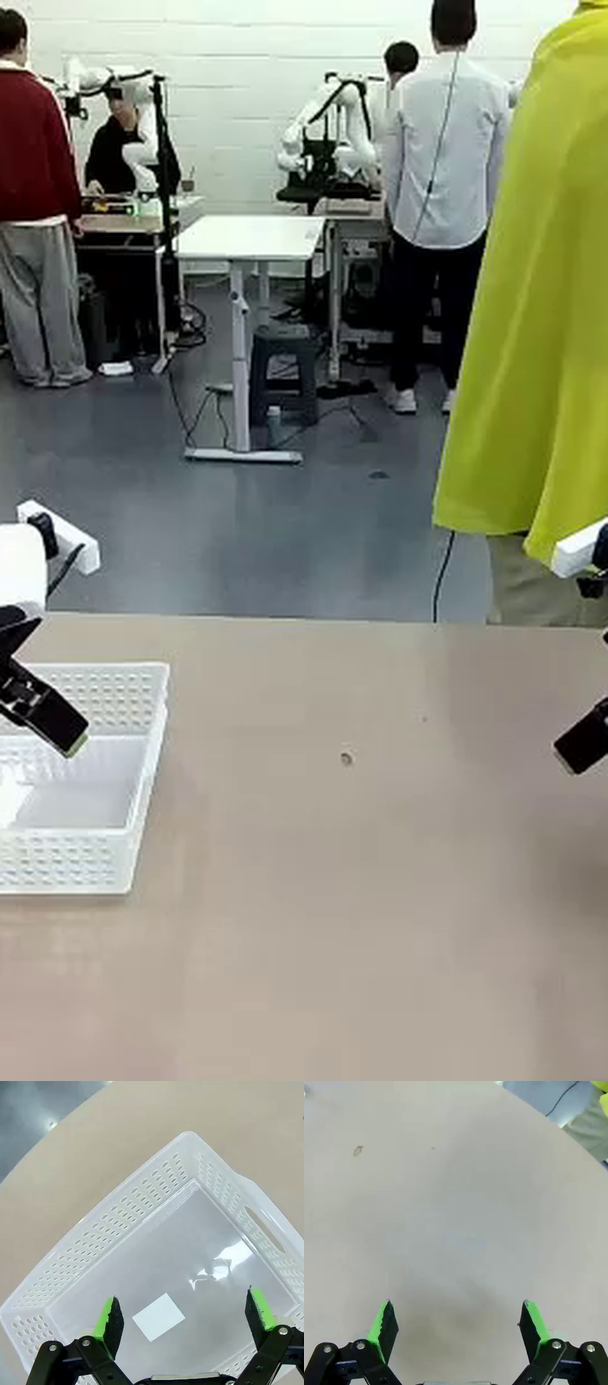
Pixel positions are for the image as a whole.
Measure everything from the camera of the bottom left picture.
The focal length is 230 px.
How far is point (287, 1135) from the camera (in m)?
0.243
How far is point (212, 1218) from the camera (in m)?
0.246
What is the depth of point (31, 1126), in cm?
138.9
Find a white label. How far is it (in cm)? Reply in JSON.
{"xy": [158, 1317], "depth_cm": 24.3}
